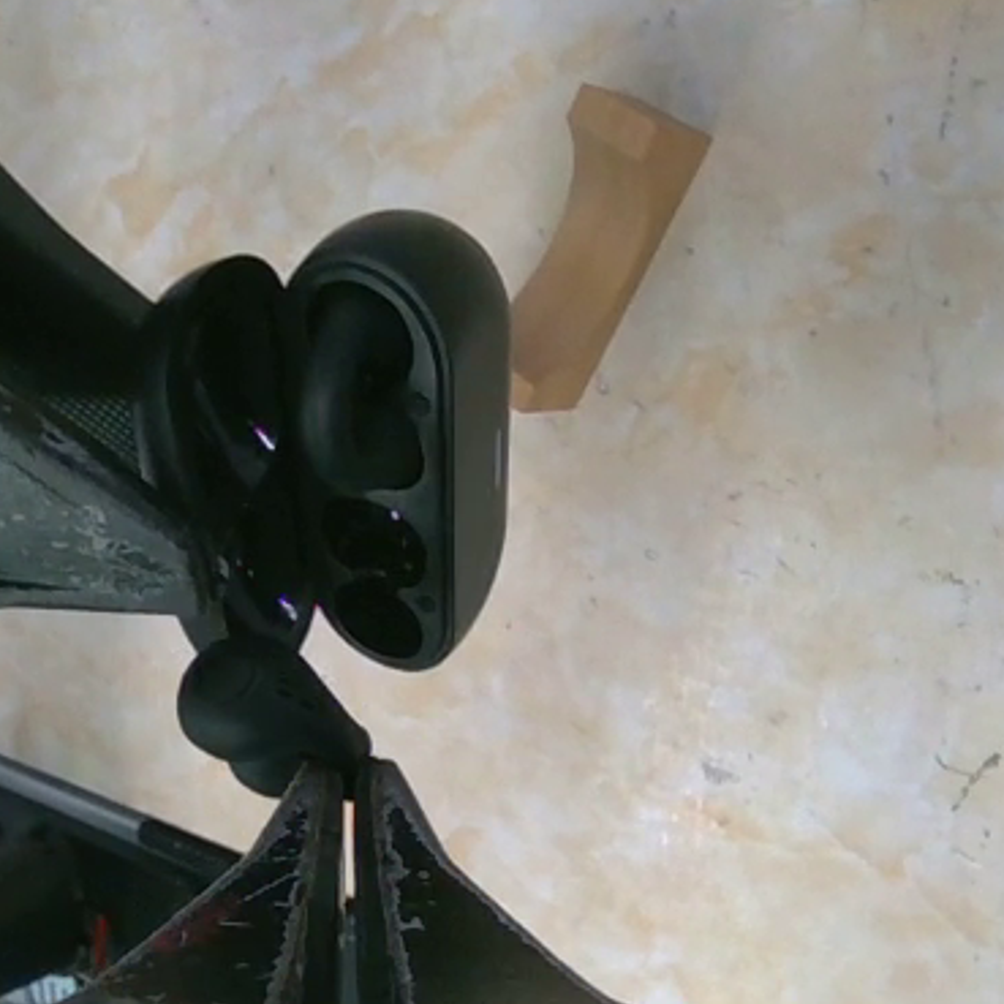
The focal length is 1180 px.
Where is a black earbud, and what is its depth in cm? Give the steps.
Pixel: (254, 711)
Endpoints: (226, 764), (314, 675)
Span in pixels = √((314 - 226)² + (764 - 675)²) = 125 px
True span ≈ 1.6 cm
Depth = focal length × true span / span in pixels = 1180 × 1.6 / 125 = 15.1 cm
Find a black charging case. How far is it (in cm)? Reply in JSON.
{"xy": [406, 428], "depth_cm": 14.3}
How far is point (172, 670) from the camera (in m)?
0.463
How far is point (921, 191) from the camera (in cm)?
25.1
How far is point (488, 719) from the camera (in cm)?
36.0
